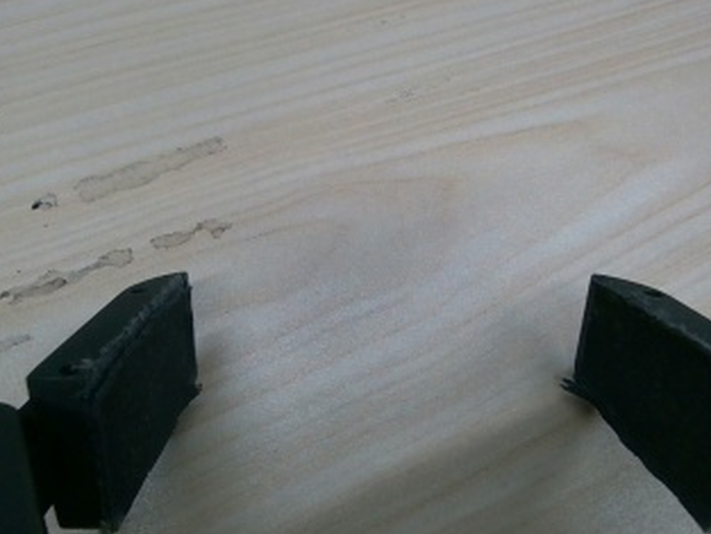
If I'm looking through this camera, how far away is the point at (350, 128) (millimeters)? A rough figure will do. 140 mm
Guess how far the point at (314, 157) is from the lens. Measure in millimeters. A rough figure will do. 134 mm
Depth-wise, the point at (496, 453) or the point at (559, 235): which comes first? The point at (496, 453)
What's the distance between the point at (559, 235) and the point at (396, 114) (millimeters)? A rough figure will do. 56 mm
